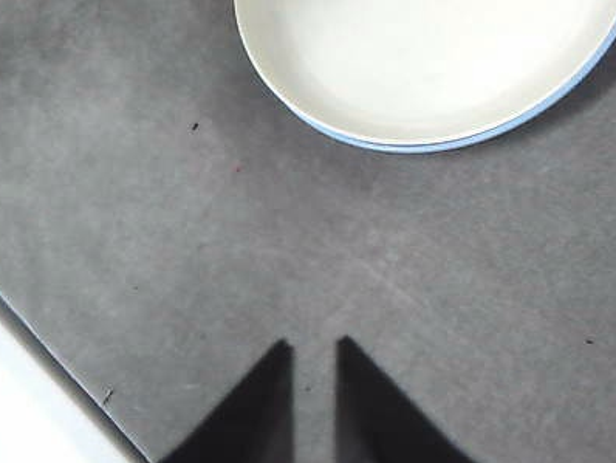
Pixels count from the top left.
(1) Determine the distance from point 553,237 to point 262,284. Answer in m.
Solution: 0.146
(2) Do you think point 553,237 or point 119,144 is closer to the camera?
Solution: point 553,237
(3) what's the real distance point 373,180 to point 119,144
Answer in m.
Solution: 0.165
(4) Nearer to camera: point 373,180, or point 157,144?
Solution: point 373,180
(5) Guess how far point 180,387 is from the lens. Answer in m.
Solution: 0.368
(6) distance camera point 262,284
Answer in m.
Solution: 0.368
(7) How far back from the lens is point 260,239 (m)?
Solution: 0.375
